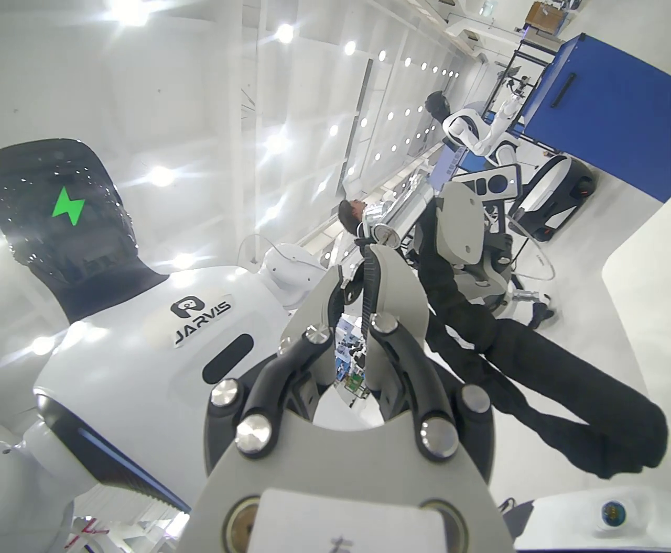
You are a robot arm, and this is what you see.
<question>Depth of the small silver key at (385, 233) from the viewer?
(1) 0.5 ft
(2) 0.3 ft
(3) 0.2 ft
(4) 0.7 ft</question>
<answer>1</answer>
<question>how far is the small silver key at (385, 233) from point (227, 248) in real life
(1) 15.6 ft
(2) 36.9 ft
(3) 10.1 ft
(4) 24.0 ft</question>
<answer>1</answer>
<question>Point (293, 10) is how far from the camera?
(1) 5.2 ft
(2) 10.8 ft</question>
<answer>2</answer>
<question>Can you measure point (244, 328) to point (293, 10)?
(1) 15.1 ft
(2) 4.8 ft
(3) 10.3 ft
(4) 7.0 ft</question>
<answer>1</answer>
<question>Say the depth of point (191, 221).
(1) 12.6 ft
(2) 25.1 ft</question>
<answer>1</answer>
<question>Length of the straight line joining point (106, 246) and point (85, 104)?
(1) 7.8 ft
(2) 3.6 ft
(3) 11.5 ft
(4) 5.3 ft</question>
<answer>3</answer>
